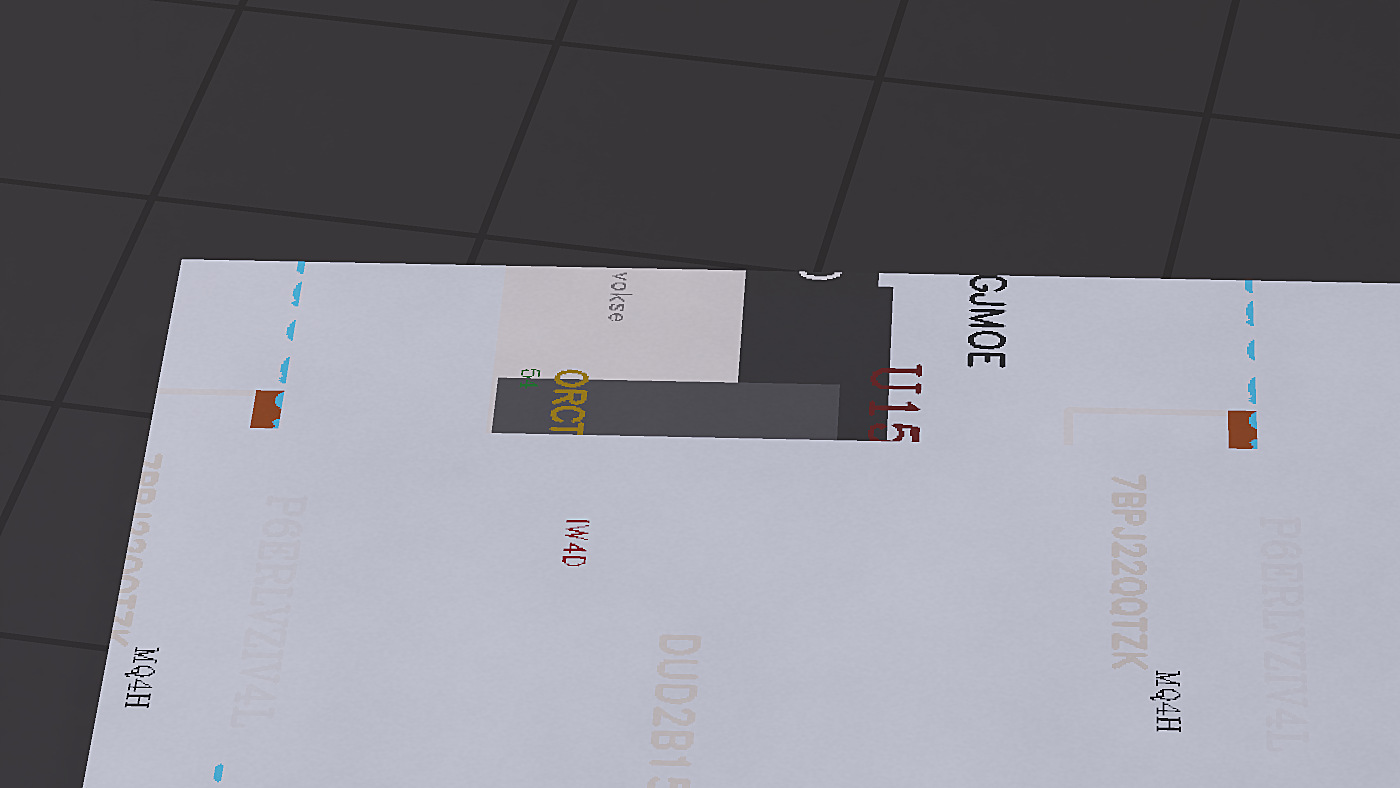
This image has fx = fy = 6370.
Estimate, in the real 3D scene, the distance from the point at [1137, 15] to the point at [192, 682]. Give it in centimetres. Number only.
22.5
Please report the distance between the lens and the point at [565, 503]. Give it in centimetres. Number only.
90.3
Which sits further from the lens, the point at [1137, 15] or the point at [192, 682]?
point at [1137, 15]
What's the length of the vector from the point at [1200, 691] to the point at [1033, 126] (centimetres)? Number only.
15.1
